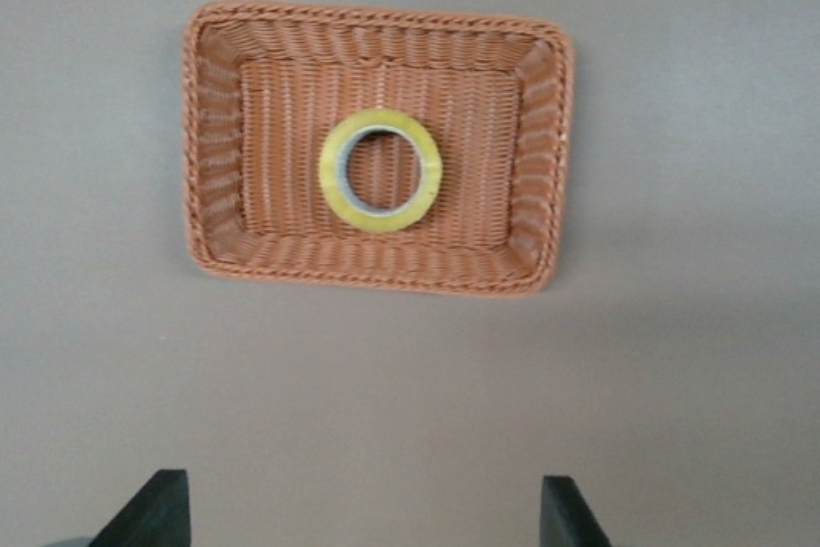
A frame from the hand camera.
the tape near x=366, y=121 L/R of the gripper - Left
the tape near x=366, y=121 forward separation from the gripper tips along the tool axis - 41.3 centimeters
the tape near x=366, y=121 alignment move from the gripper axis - 2.6 centimeters to the left / 17.7 centimeters up
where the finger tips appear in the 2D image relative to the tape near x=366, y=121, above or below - Below
